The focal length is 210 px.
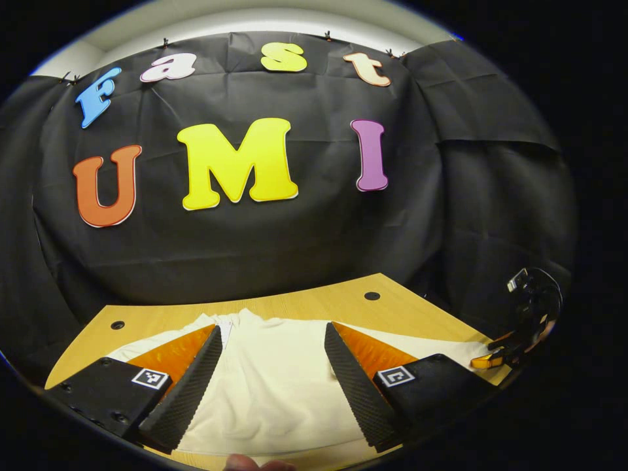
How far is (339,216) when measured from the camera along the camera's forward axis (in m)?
0.691

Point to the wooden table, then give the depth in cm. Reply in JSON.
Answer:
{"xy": [311, 304], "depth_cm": 61.2}

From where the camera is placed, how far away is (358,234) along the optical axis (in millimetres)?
740

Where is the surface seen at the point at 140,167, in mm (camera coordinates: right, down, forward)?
(-509, -245, 440)

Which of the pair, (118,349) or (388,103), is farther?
(388,103)

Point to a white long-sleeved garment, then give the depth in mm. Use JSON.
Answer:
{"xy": [271, 386], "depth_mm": 263}

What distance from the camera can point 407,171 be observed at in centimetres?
74.4

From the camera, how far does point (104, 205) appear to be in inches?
15.96

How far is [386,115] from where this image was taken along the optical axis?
0.650 metres

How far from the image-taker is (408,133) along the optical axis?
0.696m

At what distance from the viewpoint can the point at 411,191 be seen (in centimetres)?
77.3

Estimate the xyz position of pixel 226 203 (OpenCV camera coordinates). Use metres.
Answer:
(-0.251, -0.109, 0.558)

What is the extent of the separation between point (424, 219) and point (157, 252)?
1.002 m

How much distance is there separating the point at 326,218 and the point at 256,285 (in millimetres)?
337

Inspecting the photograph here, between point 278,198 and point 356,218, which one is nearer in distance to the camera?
point 278,198

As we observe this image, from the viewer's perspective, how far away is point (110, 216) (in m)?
0.418

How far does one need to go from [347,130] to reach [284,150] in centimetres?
23.9

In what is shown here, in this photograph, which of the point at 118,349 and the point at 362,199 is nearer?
the point at 118,349

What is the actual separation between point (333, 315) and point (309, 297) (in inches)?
5.07
